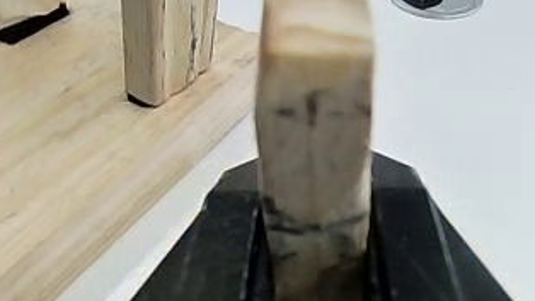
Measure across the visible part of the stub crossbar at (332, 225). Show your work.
Real span ≈ 1.3 cm
Endpoints: (266, 224), (369, 227)
Span in pixels = √((369 - 266)² + (227 - 224)²) = 103 px
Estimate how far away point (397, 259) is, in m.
0.065
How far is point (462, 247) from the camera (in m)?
0.067
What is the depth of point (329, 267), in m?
0.069
